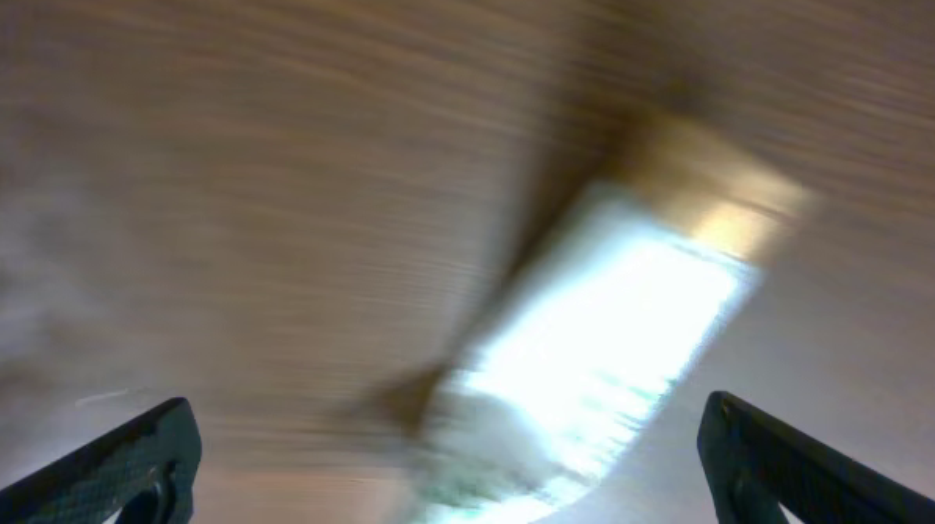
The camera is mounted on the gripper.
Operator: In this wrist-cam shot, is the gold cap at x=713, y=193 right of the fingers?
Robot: yep
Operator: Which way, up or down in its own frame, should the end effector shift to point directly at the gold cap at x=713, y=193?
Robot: Move up.
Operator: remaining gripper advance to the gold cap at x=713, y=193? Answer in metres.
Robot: The gold cap at x=713, y=193: 0.063 metres.
